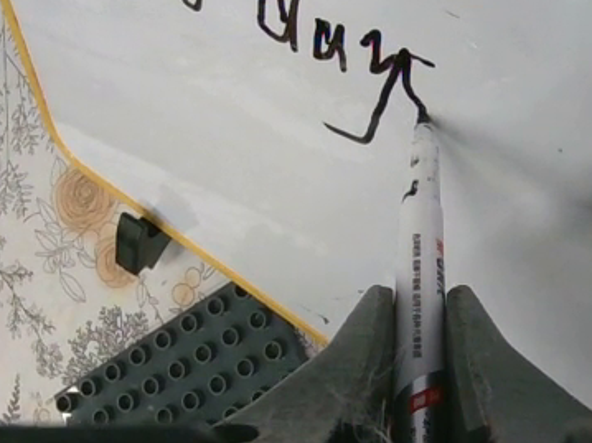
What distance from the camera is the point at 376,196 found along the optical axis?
0.217 metres

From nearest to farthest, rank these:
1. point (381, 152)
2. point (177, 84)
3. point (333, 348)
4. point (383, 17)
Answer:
1. point (333, 348)
2. point (383, 17)
3. point (381, 152)
4. point (177, 84)

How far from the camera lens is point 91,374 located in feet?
1.235

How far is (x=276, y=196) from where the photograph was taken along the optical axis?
0.852 feet

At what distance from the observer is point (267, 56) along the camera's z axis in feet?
0.696

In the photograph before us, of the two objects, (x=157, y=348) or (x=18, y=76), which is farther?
(x=18, y=76)

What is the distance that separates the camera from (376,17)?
0.172 m

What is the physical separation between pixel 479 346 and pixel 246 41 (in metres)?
0.139

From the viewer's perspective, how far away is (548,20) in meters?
0.139

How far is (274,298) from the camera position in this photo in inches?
12.45

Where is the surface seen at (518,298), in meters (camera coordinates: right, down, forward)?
(0.064, 0.022, 0.197)

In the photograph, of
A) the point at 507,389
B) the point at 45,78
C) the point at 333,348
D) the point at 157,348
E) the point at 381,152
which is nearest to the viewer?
the point at 507,389

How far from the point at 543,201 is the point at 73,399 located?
28.2cm

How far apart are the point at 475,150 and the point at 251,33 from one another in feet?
0.251

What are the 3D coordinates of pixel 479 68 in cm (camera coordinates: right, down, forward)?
(4.2, -3.5, 15.9)

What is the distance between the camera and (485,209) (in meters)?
0.185

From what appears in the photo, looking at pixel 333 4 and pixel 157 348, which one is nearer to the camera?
pixel 333 4

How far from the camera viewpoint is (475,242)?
19.6 centimetres

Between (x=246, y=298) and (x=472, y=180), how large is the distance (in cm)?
17.7

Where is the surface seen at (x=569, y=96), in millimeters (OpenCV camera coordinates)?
(59, -27, 146)

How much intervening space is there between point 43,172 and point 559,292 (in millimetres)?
311

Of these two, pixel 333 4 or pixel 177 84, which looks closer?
pixel 333 4

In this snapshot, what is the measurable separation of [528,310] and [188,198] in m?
0.162
